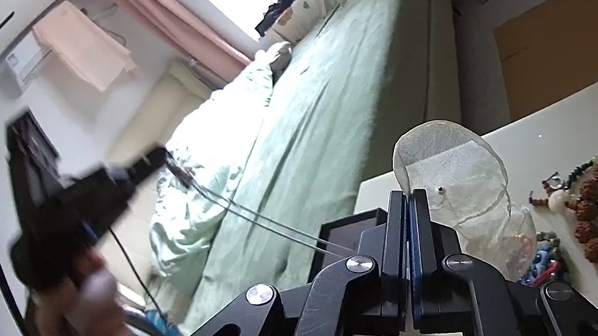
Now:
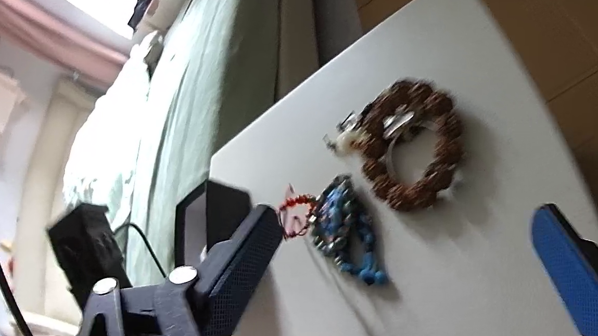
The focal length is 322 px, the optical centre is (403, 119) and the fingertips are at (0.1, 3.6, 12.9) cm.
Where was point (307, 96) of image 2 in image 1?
[497, 148]
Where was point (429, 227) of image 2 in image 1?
out of view
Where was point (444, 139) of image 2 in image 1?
out of view
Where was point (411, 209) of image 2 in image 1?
out of view
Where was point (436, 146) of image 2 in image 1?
out of view
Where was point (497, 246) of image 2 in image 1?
out of view
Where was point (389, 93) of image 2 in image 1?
out of view
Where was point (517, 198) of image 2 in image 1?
out of view
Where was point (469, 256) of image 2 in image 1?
out of view
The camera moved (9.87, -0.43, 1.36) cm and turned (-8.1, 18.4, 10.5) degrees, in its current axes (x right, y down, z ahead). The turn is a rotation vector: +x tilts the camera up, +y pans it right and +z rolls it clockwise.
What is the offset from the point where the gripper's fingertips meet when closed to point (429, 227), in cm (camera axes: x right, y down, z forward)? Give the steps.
Match in image 1: out of view, so can't triangulate
Depth by eye: about 20.8 cm
Right of the camera: about 1.7 cm
Down from the camera: about 7.3 cm
Offset = (right, down, depth) - fingertips = (1.7, 7.3, 20.8) - (0.1, 3.6, 12.9) = (1.6, 3.7, 7.9) cm
Between the fingers? no
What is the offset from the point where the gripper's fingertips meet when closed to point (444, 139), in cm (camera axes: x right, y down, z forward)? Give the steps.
Match in image 1: out of view, so can't triangulate
Depth by eye: about 20.4 cm
Right of the camera = (x - centre x) * depth / focal length = (444 - 403) * 20.4 / 322 = 2.6 cm
Down from the camera = (y - centre y) * depth / focal length = (139 - 119) * 20.4 / 322 = 1.3 cm
Offset = (right, down, depth) - fingertips = (2.6, 1.3, 20.4) - (0.1, 3.6, 12.9) = (2.5, -2.3, 7.5) cm
Between the fingers? no
